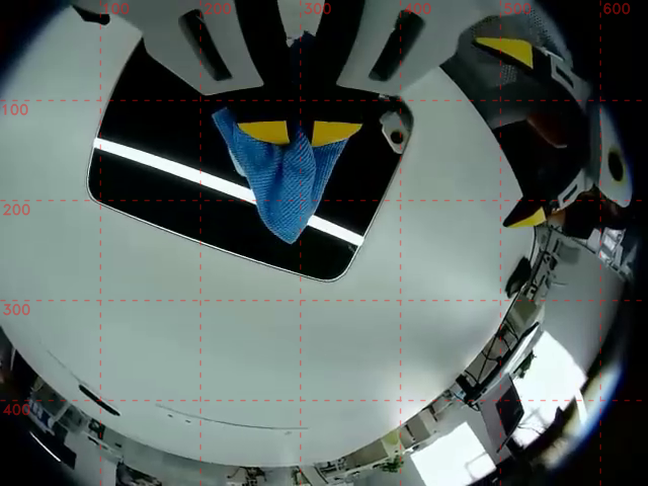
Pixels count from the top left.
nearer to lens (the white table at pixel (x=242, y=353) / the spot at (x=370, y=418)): the white table at pixel (x=242, y=353)
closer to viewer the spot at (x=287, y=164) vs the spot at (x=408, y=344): the spot at (x=287, y=164)
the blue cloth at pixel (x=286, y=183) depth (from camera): 10.5 cm
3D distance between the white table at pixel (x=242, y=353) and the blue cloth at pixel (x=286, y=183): 18.3 cm
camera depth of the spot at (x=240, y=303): 17.1 cm
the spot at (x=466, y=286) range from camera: 24.7 cm
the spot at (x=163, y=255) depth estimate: 14.1 cm
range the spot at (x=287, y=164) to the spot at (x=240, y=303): 12.5 cm
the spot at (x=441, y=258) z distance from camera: 20.9 cm
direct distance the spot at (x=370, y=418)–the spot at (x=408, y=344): 28.7 cm
